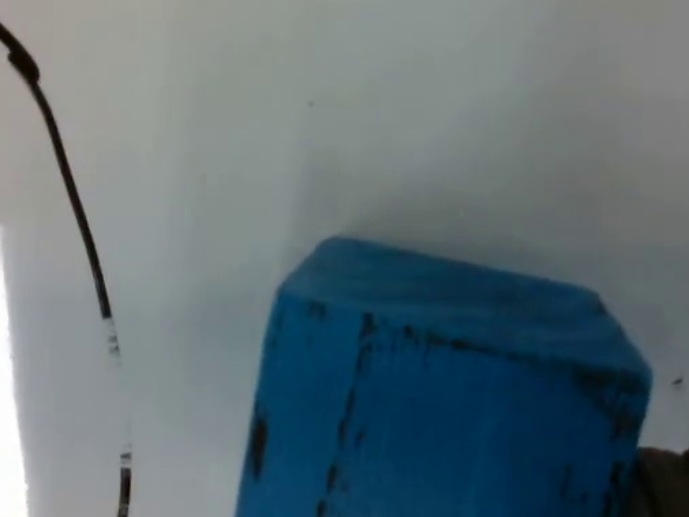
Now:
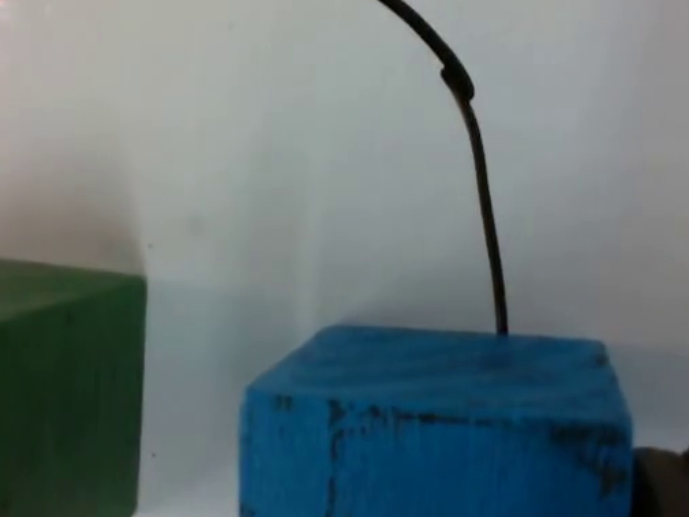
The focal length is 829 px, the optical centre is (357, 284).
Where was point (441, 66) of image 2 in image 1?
[8, 51]
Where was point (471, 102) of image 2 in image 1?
[38, 83]
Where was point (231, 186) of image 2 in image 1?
out of view
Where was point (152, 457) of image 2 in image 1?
out of view
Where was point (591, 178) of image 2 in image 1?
[154, 144]
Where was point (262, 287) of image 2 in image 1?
out of view
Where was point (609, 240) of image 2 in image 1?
[178, 200]
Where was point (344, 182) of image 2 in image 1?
out of view
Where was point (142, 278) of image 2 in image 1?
out of view
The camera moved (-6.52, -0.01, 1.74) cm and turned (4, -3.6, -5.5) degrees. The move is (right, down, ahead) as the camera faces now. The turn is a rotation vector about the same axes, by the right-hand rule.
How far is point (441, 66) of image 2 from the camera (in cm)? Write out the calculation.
In image 1: (8, 51)
Lens distortion: small
Corrected for the turn = (8, 51) rotated by (-4, 3.6, 5.5) degrees = (93, 88)
Parallax in x = 93 − 441 = -348 px
Pixels from centre = 93 − 357 = -264 px
Depth = (focal length × move right − pixels from centre × move ahead) / parallax = (829 × (-6.52) − (-264) × 1.74) / (-348) = (-5405.08 − (-459.36)) / (-348) = -4945.72 / (-348) = 14.2 cm
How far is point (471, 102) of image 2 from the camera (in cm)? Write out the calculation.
In image 1: (38, 83)
Lens distortion: small
Corrected for the turn = (38, 83) rotated by (-4, 3.6, 5.5) degrees = (118, 121)
Parallax in x = 118 − 471 = -353 px
Pixels from centre = 118 − 357 = -239 px
Depth = (focal length × move right − pixels from centre × move ahead) / parallax = (829 × (-6.52) − (-239) × 1.74) / (-353) = (-5405.08 − (-415.86)) / (-353) = -4989.22 / (-353) = 14.1 cm
